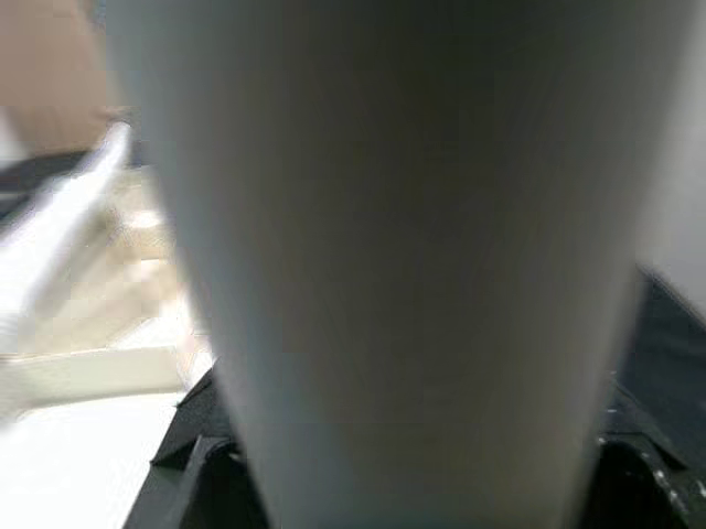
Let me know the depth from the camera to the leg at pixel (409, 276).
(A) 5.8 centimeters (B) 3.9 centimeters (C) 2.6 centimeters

(B)

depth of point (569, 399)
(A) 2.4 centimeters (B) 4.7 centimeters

(B)

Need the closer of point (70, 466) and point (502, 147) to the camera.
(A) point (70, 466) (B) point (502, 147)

(B)

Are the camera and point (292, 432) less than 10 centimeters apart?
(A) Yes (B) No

(A)

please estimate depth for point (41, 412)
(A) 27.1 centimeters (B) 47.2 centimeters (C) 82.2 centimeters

(A)

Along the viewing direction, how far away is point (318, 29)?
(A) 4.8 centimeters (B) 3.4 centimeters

(B)

